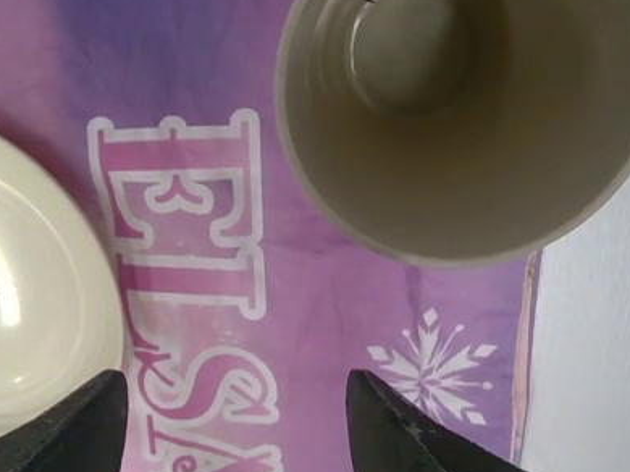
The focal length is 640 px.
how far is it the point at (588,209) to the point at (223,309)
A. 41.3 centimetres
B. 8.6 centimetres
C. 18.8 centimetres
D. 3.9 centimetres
C. 18.8 centimetres
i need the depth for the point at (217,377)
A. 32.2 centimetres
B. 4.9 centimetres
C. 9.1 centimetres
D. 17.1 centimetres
A. 32.2 centimetres
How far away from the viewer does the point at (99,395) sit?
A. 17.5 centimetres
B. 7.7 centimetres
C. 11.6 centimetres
C. 11.6 centimetres
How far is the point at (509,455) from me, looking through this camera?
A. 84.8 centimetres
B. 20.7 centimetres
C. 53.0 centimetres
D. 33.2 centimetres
D. 33.2 centimetres
